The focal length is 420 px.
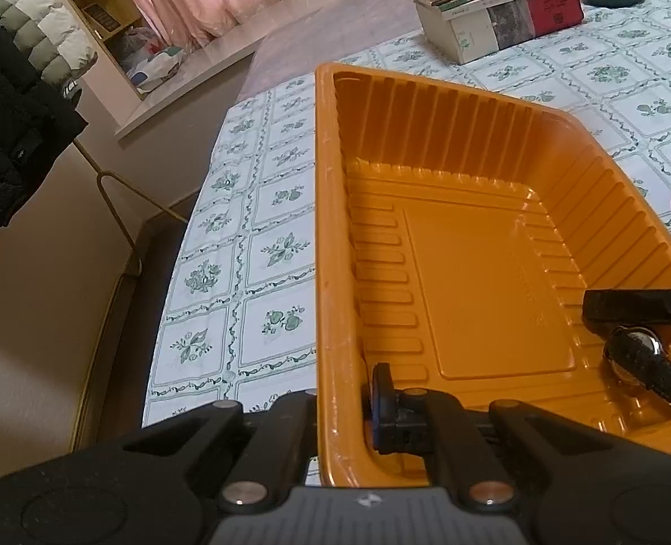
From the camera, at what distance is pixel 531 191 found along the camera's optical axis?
307 millimetres

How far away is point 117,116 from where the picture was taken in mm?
1449

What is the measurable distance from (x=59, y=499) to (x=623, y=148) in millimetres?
409

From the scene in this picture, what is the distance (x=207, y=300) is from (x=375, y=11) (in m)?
0.811

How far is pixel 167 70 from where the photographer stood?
1.611 meters

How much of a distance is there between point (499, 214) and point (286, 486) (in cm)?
26.2

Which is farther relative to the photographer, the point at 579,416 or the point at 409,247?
the point at 409,247

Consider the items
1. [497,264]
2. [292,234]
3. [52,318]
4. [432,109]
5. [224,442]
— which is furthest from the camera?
[52,318]

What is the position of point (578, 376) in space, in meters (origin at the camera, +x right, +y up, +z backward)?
(0.132, -0.058, -0.197)

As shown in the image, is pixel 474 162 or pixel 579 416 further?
pixel 474 162

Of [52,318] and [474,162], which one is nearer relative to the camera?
[474,162]

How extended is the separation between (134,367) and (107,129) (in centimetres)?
91.0

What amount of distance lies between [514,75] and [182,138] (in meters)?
1.365

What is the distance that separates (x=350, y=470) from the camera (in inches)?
3.89

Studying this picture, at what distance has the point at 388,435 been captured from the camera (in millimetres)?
97

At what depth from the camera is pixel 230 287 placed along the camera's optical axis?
40.6 centimetres

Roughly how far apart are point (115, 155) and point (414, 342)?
1.642m

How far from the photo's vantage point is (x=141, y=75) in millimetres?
1580

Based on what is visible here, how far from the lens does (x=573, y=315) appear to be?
0.736 feet

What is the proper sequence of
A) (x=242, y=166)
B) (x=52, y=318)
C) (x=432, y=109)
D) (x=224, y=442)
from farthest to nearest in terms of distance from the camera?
1. (x=52, y=318)
2. (x=242, y=166)
3. (x=432, y=109)
4. (x=224, y=442)

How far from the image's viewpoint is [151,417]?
0.337 m

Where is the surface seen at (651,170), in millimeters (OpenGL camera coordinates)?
(256, 84, -266)

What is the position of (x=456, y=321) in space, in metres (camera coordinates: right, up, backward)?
(0.064, -0.026, -0.218)
